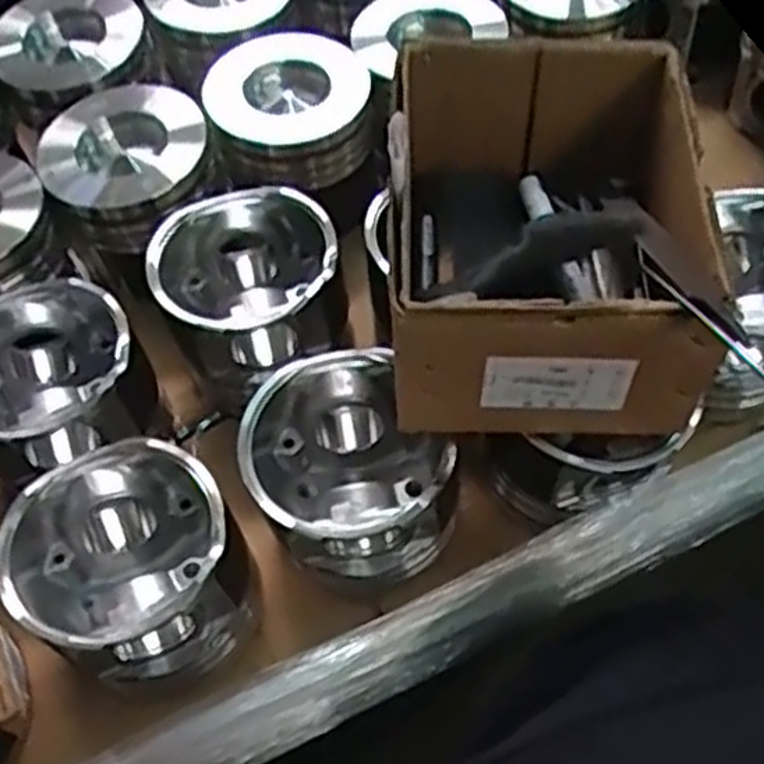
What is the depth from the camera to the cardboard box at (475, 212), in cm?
47.4
